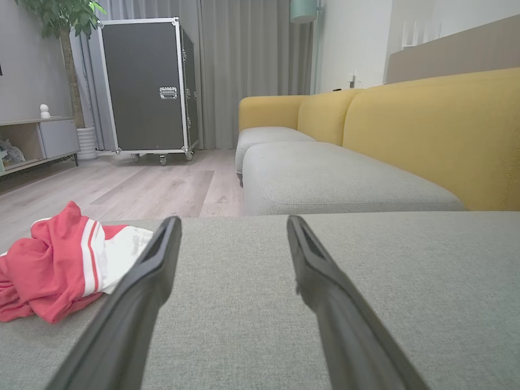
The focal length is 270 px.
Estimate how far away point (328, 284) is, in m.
0.071
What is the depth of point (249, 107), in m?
2.828
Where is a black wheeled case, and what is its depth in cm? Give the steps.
Location: (149, 85)
Edges: (144, 18), (154, 154)
Size in pixels = √((154 − 144)² + (154 − 18)²) = 136 px
True size ≈ 116.9 cm
Depth = focal length × true size ÷ size in pixels = 270 × 116.9 ÷ 136 = 232.1 cm
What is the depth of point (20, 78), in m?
2.396
